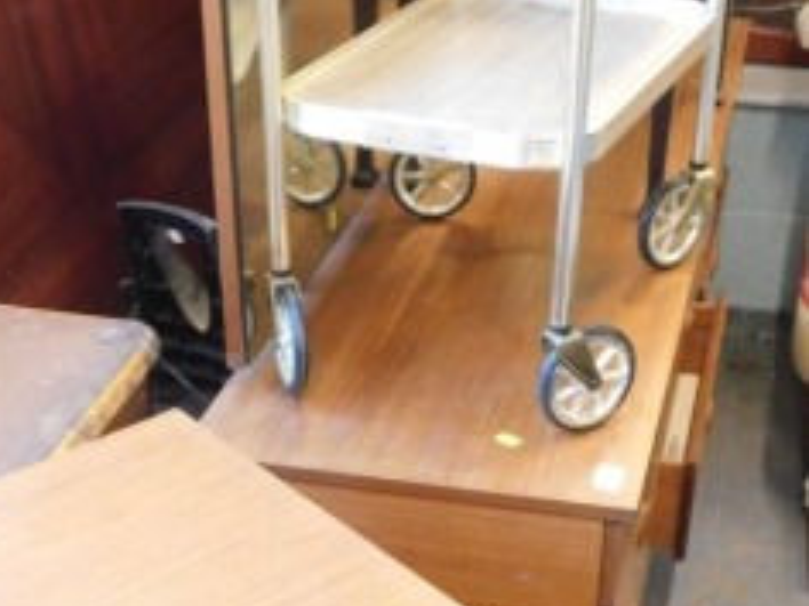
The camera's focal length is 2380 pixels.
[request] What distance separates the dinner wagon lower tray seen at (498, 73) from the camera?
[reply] Roughly 9.2 feet.
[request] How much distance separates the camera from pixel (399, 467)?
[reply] Close to 8.7 feet.
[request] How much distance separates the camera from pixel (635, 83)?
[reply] Around 9.0 feet.
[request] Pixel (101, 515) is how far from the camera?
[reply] 7.5 feet from the camera.
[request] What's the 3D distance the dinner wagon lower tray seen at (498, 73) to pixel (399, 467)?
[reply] Just about 1.7 feet.
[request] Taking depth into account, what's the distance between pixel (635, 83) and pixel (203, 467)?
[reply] ~2.5 feet
